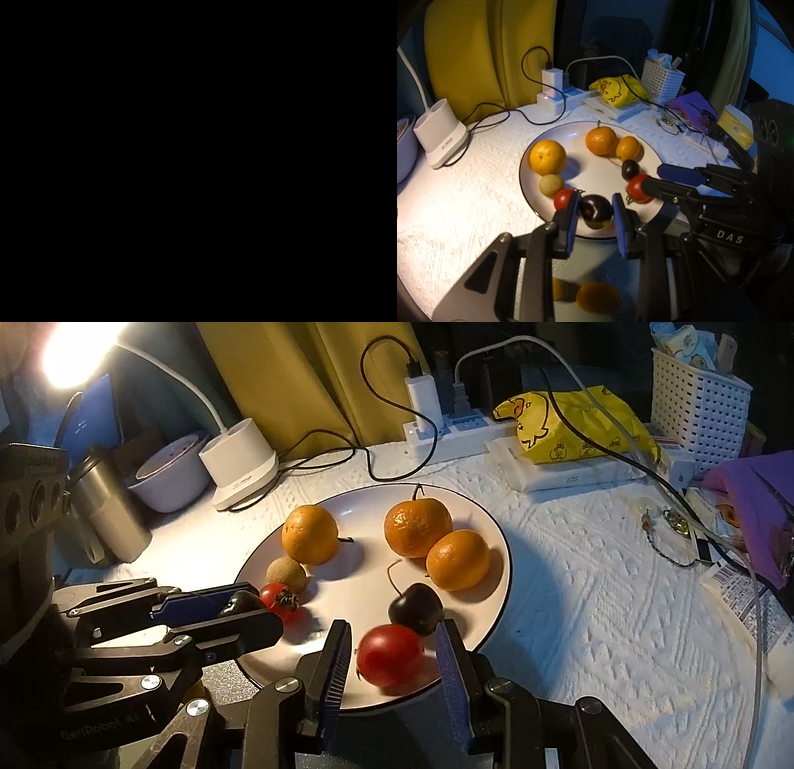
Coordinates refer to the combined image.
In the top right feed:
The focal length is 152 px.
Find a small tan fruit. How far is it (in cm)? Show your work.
Location: (551, 185)
Opposite edges: (541, 193), (559, 175)
Size in pixels = sqrt((559 - 541)^2 + (193 - 175)^2) = 25 px
Physical size: about 2.6 cm
Depth = focal length * physical size / size in pixels = 152 * 2.6 / 25 = 15.8 cm
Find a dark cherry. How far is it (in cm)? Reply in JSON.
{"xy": [595, 207], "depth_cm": 10.7}
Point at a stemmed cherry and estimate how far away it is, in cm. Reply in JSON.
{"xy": [630, 169], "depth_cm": 17.7}
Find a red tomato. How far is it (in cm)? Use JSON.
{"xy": [563, 198], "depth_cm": 13.6}
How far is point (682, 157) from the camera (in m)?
0.255
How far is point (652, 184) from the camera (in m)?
0.133
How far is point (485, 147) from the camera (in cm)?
20.4
